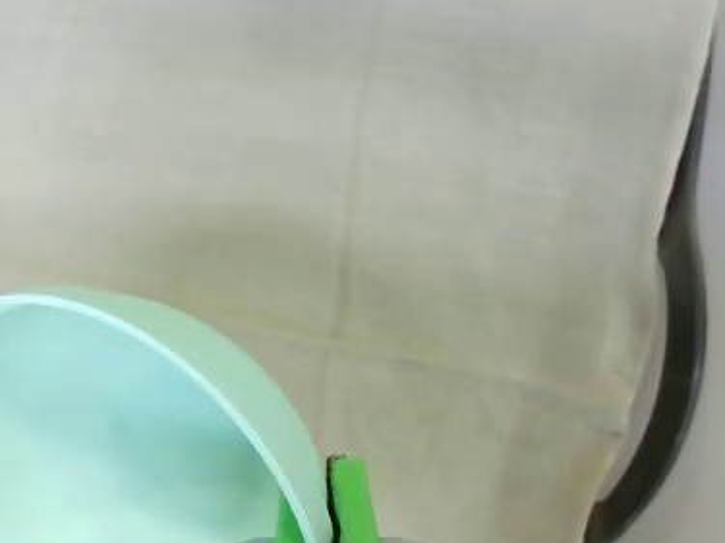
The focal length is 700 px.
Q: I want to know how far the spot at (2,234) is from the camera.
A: 26.2 centimeters
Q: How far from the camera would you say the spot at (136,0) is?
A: 23.5 centimeters
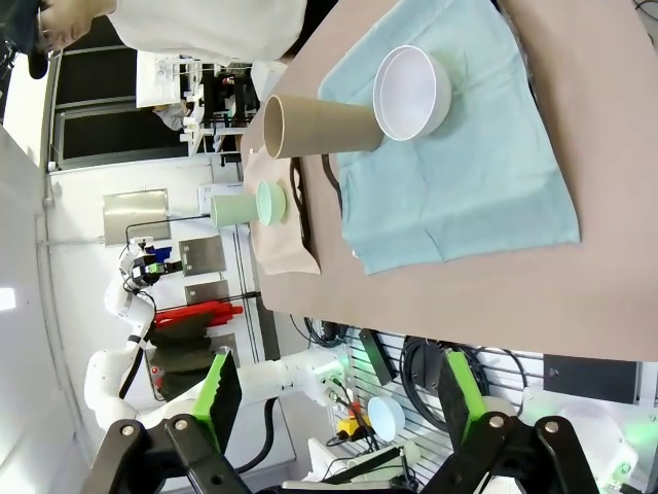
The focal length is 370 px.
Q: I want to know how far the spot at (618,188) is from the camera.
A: 25.1 centimeters
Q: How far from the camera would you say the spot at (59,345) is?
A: 353.5 centimeters
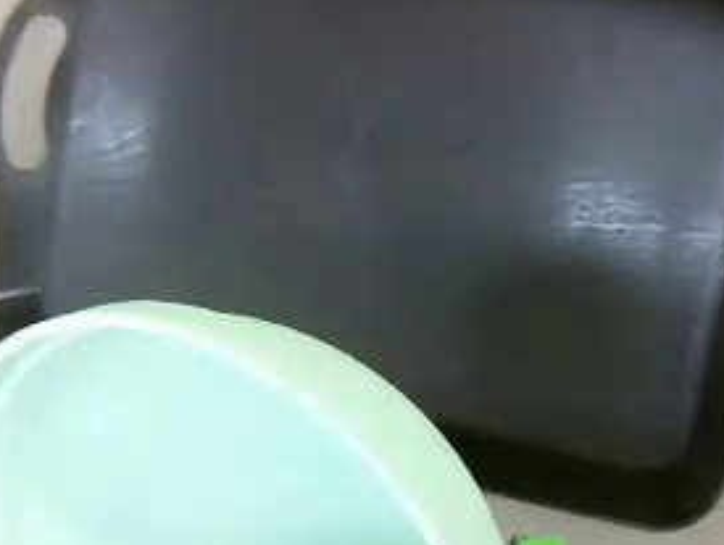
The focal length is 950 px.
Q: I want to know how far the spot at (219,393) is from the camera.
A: 15.8 centimeters
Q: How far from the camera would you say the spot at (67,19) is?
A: 49.7 centimeters
